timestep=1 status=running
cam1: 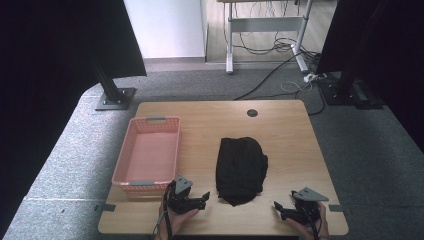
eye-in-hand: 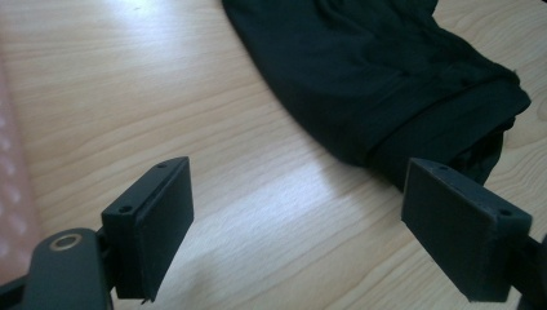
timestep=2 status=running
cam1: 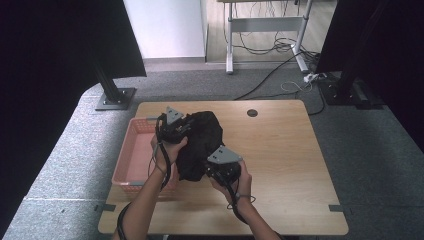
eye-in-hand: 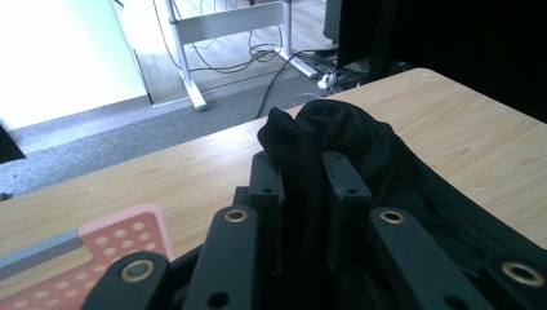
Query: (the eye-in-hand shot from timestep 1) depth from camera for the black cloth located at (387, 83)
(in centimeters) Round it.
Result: The camera sees the black cloth located at (387, 83) at a depth of 17 centimetres.
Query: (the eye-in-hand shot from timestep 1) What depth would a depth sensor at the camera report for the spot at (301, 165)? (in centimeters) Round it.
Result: Measured from the camera, the spot at (301, 165) is 17 centimetres away.
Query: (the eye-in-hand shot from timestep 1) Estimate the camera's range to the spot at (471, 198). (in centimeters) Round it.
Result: Looking through the camera, the spot at (471, 198) is about 7 centimetres away.
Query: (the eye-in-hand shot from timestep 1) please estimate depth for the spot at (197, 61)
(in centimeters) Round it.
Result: The distance between the lens and the spot at (197, 61) is 21 centimetres.
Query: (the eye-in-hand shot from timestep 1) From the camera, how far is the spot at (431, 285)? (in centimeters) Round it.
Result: The spot at (431, 285) lies at roughly 14 centimetres from the camera.
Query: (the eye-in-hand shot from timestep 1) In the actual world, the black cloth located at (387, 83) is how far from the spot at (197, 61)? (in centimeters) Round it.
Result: The spot at (197, 61) lies at a distance from the black cloth located at (387, 83) of about 13 centimetres.
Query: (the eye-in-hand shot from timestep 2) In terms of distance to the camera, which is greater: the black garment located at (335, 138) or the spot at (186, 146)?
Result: In terms of distance to the camera, between the black garment located at (335, 138) and the spot at (186, 146) the larger belongs to the spot at (186, 146).
